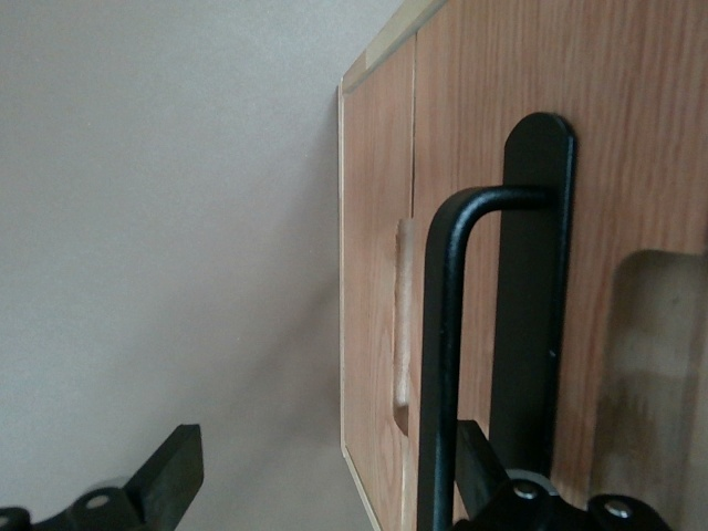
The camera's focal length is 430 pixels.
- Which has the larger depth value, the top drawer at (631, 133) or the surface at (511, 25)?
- Probably the surface at (511, 25).
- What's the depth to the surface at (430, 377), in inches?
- Somewhere near 4.8 in.
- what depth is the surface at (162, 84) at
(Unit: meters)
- Maybe 0.318 m.
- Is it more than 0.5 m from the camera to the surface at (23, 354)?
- No.
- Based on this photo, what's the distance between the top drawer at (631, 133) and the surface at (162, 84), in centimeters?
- Close to 32.3 cm.
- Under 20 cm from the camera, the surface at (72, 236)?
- No.
